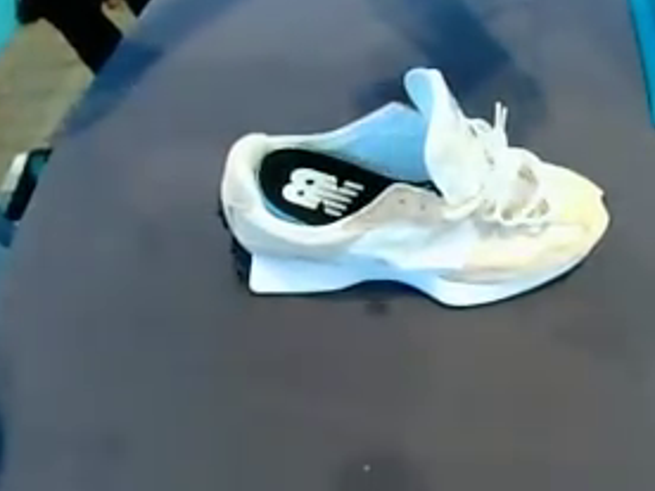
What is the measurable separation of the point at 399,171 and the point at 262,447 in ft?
0.73

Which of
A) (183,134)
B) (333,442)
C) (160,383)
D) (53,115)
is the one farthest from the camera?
(53,115)

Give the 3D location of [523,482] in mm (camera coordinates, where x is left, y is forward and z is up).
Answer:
(-137, 306, -167)

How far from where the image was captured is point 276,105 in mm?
489

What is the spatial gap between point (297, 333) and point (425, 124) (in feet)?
0.59

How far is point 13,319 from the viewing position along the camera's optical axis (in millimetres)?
421

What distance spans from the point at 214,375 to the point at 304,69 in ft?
1.06

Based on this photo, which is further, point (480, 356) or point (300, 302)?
point (300, 302)

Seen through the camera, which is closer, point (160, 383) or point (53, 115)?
point (160, 383)

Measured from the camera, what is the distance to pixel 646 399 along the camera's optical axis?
0.32 meters

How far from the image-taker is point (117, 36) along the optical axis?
1.33m

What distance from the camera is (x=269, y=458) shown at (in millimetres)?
336

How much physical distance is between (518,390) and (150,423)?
0.939ft

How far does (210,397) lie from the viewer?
1.189 feet

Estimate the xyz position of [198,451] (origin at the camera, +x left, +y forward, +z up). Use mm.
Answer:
(102, 344, -147)

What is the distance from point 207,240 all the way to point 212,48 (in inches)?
10.29

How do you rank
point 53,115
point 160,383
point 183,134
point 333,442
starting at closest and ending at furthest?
point 333,442 → point 160,383 → point 183,134 → point 53,115

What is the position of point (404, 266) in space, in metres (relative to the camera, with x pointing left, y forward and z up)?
(-0.053, 0.344, -0.015)

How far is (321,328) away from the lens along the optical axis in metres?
0.38

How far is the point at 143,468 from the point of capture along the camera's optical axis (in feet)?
1.13

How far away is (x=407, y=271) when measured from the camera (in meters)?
0.35

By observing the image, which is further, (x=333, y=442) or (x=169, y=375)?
(x=169, y=375)

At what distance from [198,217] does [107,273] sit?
9.7cm
